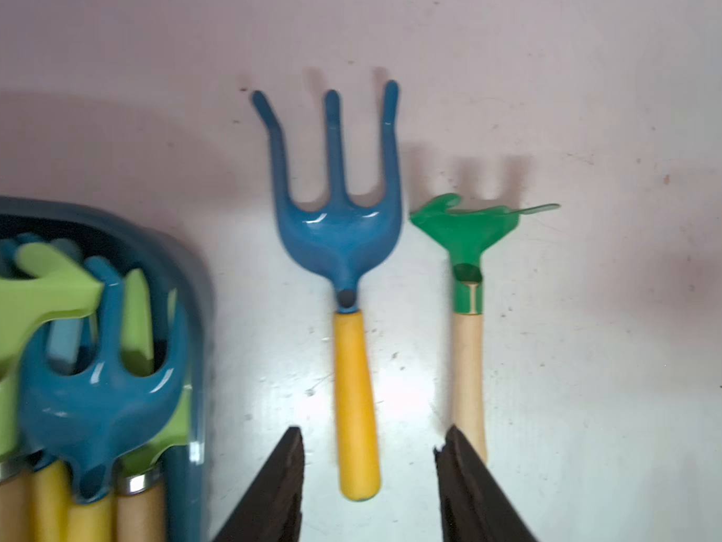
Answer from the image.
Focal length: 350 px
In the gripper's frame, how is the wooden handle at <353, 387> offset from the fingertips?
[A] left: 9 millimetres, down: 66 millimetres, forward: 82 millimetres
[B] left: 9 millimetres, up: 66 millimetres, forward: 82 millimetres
A
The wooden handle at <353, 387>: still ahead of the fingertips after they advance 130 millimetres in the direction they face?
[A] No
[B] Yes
A
